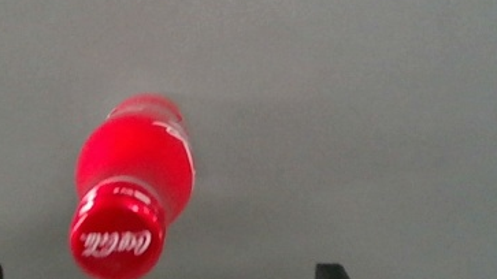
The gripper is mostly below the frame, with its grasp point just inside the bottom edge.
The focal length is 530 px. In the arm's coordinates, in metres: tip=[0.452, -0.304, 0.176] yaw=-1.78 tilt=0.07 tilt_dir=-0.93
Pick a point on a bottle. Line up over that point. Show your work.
Bottle: at (129, 197)
Where the gripper would land: (154, 273)
Offset right in the image ~ -0.007 m
Offset up in the image ~ 0.023 m
Image right, in the arm's axes = (cos(yaw), sin(yaw)) = (cos(-1.78), sin(-1.78)) = (-0.208, -0.978)
Image up, in the arm's axes = (-sin(yaw), cos(yaw)) = (0.978, -0.208)
Move = offset right * image right + offset up * image up = -0.007 * (-0.208, -0.978) + 0.023 * (0.978, -0.208) = (0.024, 0.002) m
Goal = tip + move = (0.452, -0.304) + (0.024, 0.002) = (0.476, -0.302) m
Length of the move = sqrt(0.024**2 + 0.002**2) = 0.024 m
Lined up before the move (within 0.02 m)? 0.024 >= 0.02, so no
